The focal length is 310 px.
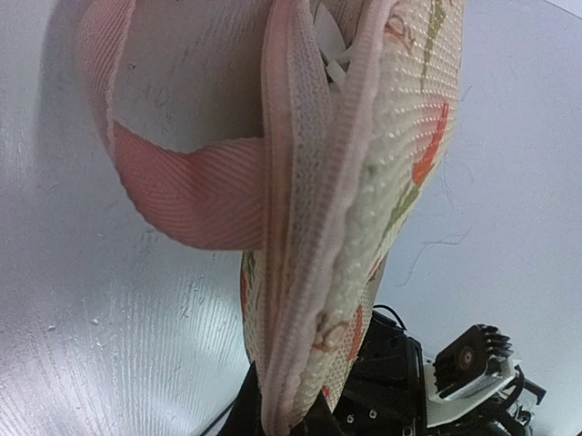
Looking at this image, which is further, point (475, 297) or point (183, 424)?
point (475, 297)

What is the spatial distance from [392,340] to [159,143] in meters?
0.227

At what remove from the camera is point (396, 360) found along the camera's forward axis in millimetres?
201

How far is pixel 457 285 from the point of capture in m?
0.625

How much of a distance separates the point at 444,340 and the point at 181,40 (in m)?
0.807

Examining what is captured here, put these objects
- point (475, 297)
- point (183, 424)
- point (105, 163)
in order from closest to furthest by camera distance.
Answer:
point (105, 163) < point (183, 424) < point (475, 297)

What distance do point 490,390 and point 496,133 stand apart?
0.580 metres

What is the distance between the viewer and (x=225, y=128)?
10.5cm

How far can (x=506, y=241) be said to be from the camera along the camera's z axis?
0.561 metres

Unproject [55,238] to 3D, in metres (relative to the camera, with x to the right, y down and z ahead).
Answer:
(-0.055, 0.006, 0.061)

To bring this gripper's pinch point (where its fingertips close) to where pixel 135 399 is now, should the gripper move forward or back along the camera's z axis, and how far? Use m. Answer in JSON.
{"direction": "forward", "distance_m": 0.025}

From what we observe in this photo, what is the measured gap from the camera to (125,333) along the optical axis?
0.098 metres

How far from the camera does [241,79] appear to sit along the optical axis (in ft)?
0.329

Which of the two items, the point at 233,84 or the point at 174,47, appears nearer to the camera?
the point at 174,47

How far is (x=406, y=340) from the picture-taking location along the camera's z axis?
219 millimetres

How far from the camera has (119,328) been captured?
0.094 m

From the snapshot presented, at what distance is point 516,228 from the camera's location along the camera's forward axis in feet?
1.797

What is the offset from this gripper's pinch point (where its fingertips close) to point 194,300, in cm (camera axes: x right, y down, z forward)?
(-4.0, -1.3, 4.2)

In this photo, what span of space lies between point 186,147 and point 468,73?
2.216 ft

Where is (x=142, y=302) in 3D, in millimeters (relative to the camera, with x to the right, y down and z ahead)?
(-51, 32, 101)

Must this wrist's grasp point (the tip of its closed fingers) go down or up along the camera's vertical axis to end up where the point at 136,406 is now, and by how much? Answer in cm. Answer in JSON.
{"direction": "down", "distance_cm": 4.2}

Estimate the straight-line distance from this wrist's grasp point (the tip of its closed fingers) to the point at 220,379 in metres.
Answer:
0.154

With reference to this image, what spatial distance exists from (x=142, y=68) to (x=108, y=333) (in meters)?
0.084

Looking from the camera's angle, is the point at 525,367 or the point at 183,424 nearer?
the point at 183,424

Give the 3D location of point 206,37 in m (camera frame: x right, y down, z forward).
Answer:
(-0.022, -0.051, 0.078)

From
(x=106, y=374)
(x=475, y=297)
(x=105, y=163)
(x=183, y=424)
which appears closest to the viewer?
(x=105, y=163)

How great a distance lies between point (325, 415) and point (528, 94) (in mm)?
734
